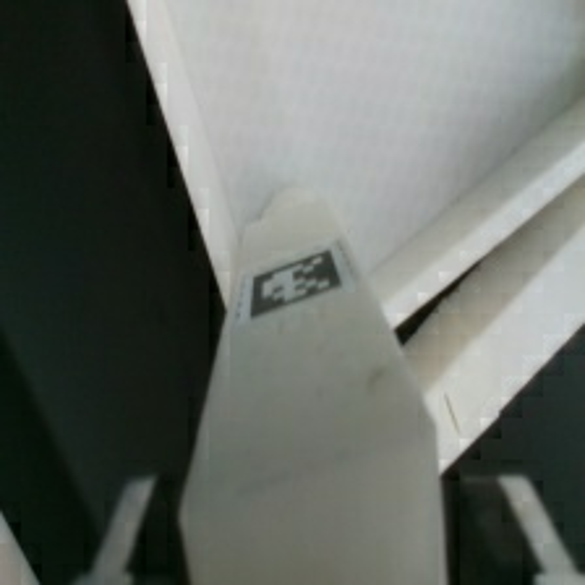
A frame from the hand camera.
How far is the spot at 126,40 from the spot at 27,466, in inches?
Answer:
about 4.6 inches
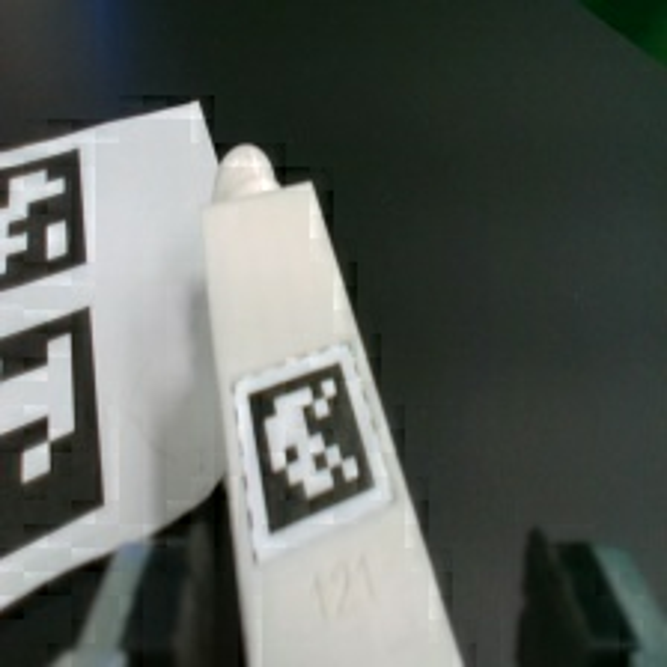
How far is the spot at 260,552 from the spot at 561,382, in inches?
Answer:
about 4.1 inches
